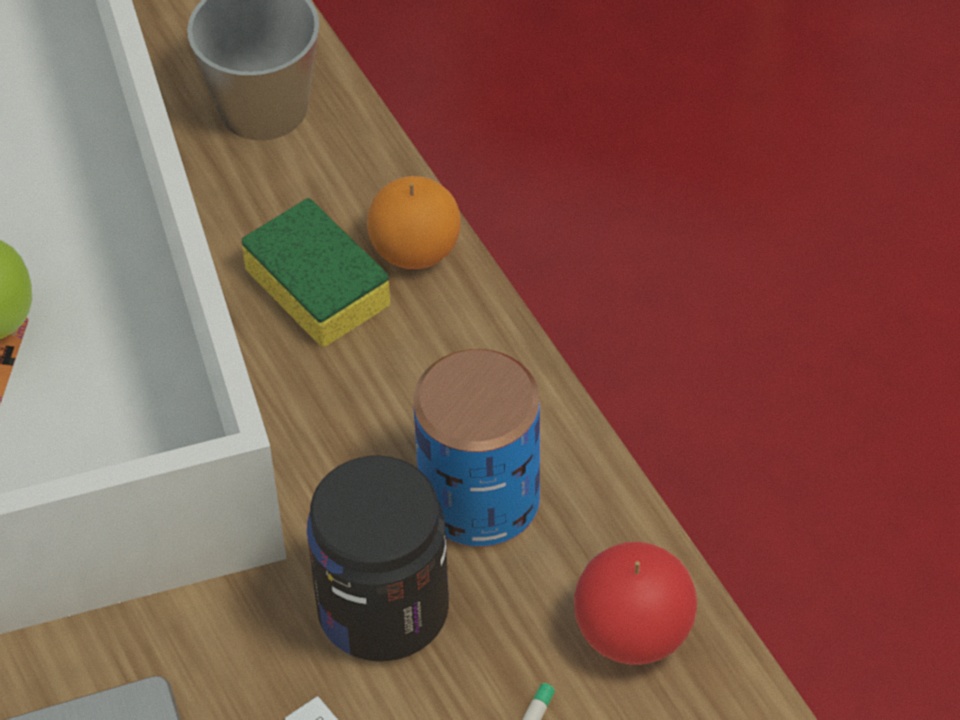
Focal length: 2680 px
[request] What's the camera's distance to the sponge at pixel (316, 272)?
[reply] 1.7 m.
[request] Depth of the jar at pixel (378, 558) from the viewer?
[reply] 1.5 m.
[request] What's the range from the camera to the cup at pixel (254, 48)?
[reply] 1.8 m.
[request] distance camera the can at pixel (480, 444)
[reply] 1.5 m.
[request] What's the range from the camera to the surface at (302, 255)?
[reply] 1.7 m.
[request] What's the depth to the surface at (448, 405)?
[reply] 1.6 m.
